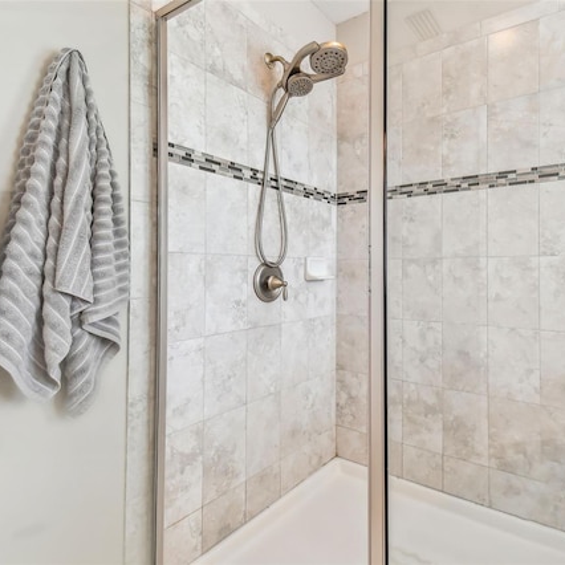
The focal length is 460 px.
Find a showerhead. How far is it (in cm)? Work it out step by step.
Position in the image: (303, 80)
Opposite edges: (269, 104), (341, 44)
Size in the image = sqrt((341 - 269)**2 + (104 - 44)**2) = 94 px
True size ~ 28.2 cm
Depth = focal length * true size / size in the image = 460 * 28.2 / 94 = 138.0 cm
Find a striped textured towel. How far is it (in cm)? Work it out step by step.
Position in the image: (61, 246)
Opposite edges: (51, 397), (72, 49)
Size in the image = sqrt((72 - 51)**2 + (397 - 49)**2) = 349 px
True size ~ 74.7 cm
Depth = focal length * true size / size in the image = 460 * 74.7 / 349 = 98.5 cm
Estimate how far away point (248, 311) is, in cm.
144.4
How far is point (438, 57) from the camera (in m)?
1.072
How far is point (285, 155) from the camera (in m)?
1.562
